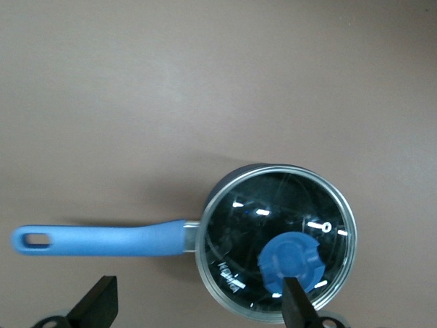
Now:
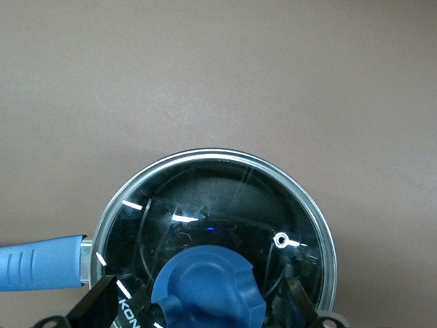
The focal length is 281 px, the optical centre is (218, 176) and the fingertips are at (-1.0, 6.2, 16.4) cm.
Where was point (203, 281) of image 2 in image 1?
[286, 252]
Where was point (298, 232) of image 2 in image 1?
[337, 221]
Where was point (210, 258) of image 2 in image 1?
[292, 239]
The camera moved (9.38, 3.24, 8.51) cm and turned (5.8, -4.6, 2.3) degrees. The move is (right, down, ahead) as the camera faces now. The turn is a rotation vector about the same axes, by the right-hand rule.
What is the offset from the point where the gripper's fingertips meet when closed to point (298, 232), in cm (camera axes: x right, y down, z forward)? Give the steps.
Same point in image 1: (337, 221)
Lens distortion: small
With the camera's turn undone = (337, 221) rotated by (-5.8, 4.6, -2.3) degrees = (370, 248)
Parallax in x = 370 − 298 = 72 px
Pixels from centre = 370 − 218 = 152 px
Depth = (focal length × move right − pixels from centre × move ahead) / parallax = (281 × 9.38 − 152 × 8.51) / 72 = (2635.78 − 1293.52) / 72 = 1342.26 / 72 = 18.6 cm
Right of the camera = (x − centre x) × depth / focal length = (298 − 218) × 18.6 / 281 = 5.3 cm
Down from the camera = (y − centre y) × depth / focal length = (232 − 176) × 18.6 / 281 = 3.7 cm
Offset = (right, down, depth) − fingertips = (5.3, 3.7, 18.6) − (-1.0, 6.2, 16.4) = (6.3, -2.5, 2.2) cm
Between the fingers? no
